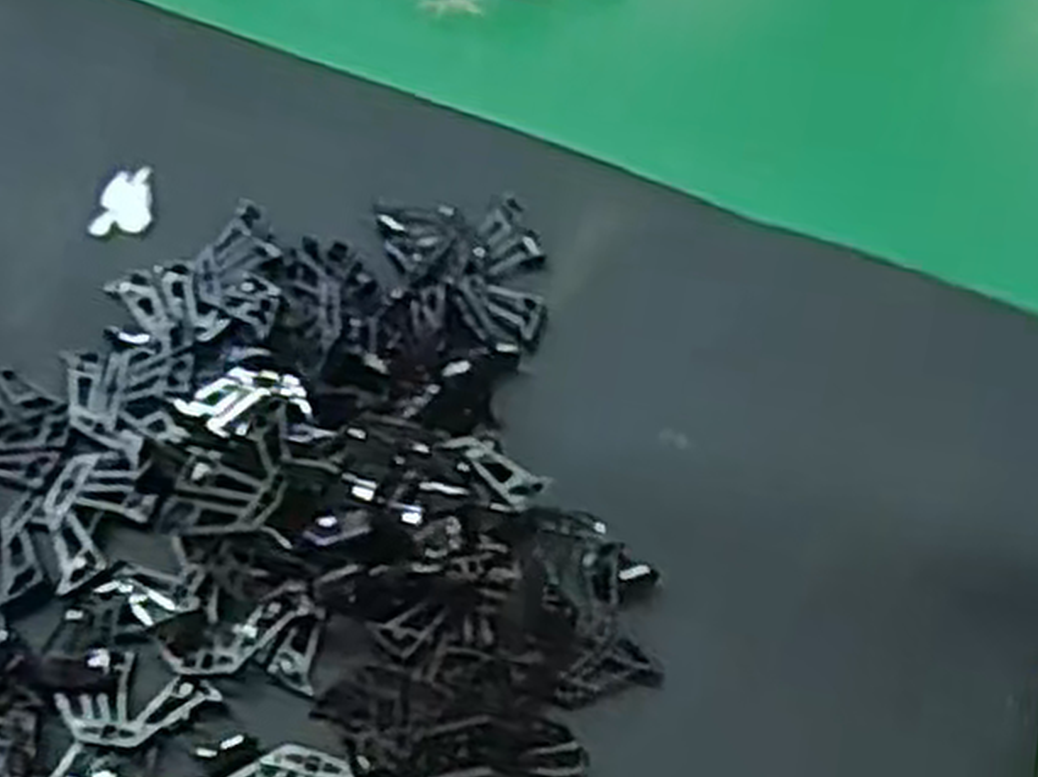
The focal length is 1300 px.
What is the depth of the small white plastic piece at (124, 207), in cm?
40.0
